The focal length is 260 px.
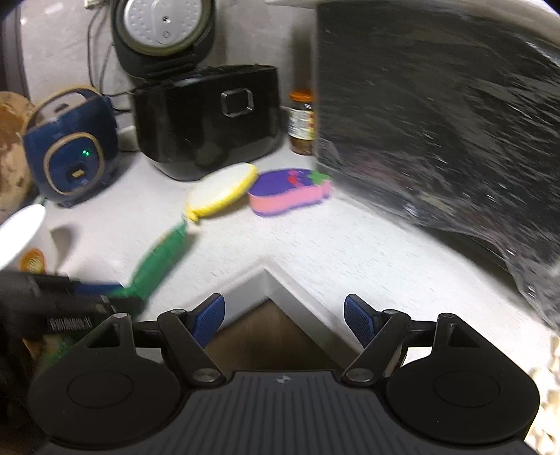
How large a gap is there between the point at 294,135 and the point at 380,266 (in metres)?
0.300

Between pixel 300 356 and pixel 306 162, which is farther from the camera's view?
pixel 306 162

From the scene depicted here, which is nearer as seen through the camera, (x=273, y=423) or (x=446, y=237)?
(x=273, y=423)

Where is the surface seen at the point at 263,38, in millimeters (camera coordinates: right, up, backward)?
(-51, 463, -477)

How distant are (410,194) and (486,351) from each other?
0.240 m

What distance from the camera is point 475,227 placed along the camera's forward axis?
210mm

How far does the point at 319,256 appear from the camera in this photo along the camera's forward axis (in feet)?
0.905

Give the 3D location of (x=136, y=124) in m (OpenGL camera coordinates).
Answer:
(-0.290, 0.221, -0.416)

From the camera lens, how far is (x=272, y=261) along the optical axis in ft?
0.888

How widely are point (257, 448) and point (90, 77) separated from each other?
0.735 metres

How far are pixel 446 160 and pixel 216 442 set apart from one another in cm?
26.8

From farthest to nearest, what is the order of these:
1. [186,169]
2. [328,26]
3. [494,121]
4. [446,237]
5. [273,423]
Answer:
[186,169] → [446,237] → [328,26] → [494,121] → [273,423]

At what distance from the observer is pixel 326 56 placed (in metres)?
0.259

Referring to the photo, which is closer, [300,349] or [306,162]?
[300,349]

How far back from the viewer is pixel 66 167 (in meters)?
0.321

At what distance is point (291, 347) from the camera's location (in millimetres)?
258

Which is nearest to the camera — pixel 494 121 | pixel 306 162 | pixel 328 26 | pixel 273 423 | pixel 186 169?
pixel 273 423

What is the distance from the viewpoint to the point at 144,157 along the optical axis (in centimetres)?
52.3

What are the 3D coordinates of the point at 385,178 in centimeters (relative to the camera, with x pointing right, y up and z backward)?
(11.8, 6.9, -28.4)

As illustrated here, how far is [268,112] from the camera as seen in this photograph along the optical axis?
0.402m

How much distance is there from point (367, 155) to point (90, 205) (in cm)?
47.6

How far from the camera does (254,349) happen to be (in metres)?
0.261

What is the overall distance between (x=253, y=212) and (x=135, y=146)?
0.444m
